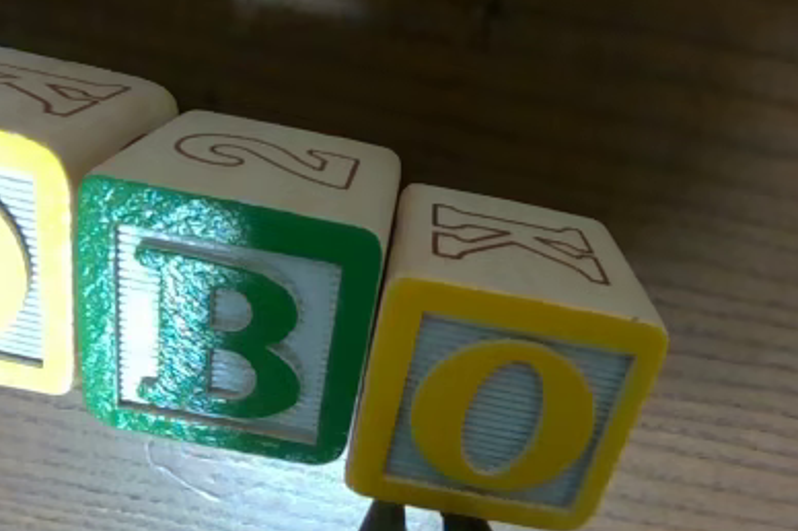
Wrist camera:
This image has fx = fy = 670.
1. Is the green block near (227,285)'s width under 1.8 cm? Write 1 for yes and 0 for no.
0
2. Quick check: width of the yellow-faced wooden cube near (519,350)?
2.9 cm
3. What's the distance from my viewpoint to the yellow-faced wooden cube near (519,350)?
6.7 cm
